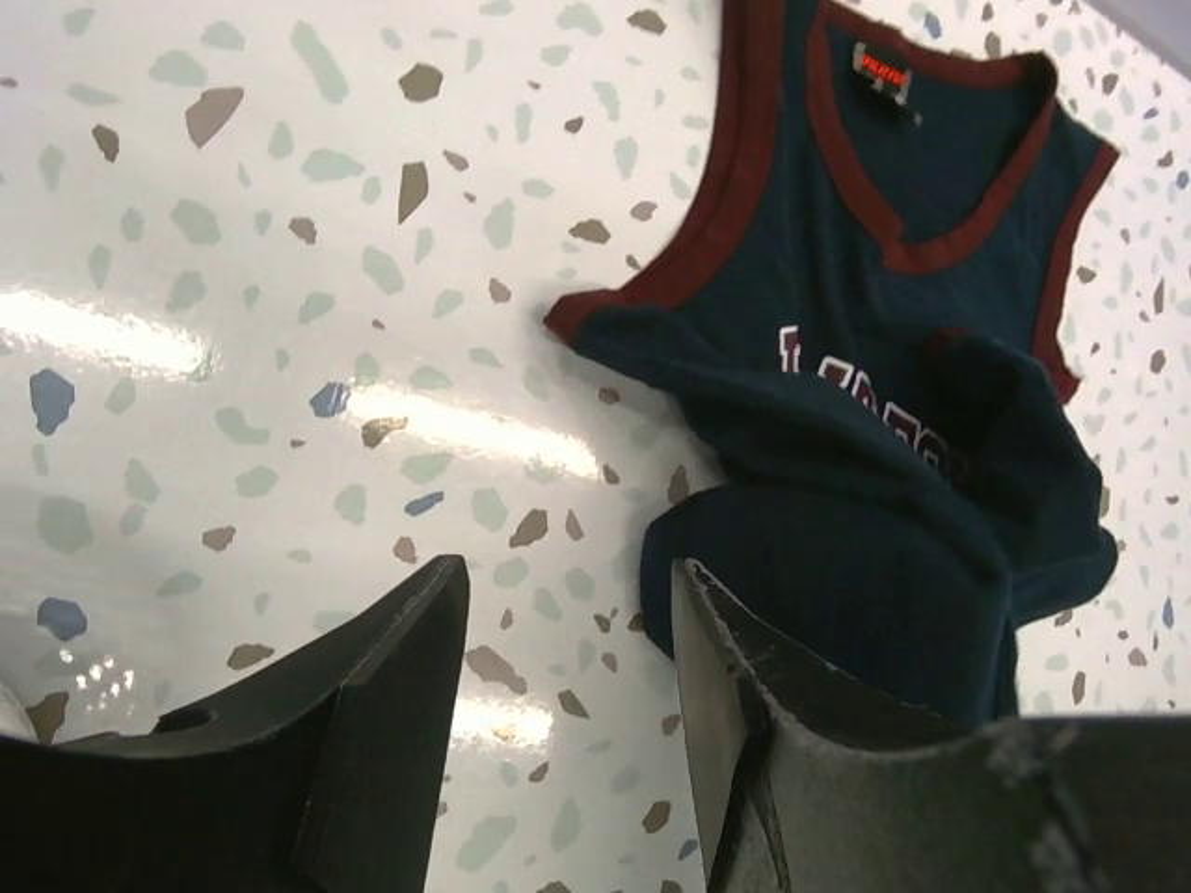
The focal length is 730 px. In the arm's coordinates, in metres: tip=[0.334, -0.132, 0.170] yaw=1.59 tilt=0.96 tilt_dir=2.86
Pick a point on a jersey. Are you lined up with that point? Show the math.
Jersey: pixel (894, 373)
Going straight down, the gripper lands at: (429, 533)
Error right in the picture: about 0.247 m
Error up in the picture: about 0.081 m
Picture right, in the arm's axes = (cos(yaw), sin(yaw)) = (cos(1.59), sin(1.59)) = (-0.019, 1.000)
Picture up, in the arm's axes = (-sin(yaw), cos(yaw)) = (-1.000, -0.019)
Move = error right * picture right + error up * picture up = 0.247 * (-0.019, 1.000) + 0.081 * (-1.000, -0.019) = (-0.086, 0.245) m
Goal = tip + move = (0.334, -0.132) + (-0.086, 0.245) = (0.248, 0.113) m
Distance to move = sqrt((-0.086)^2 + 0.245^2) = 0.260 m
Lined up (within 0.02 m)? 0.260 >= 0.02, so no
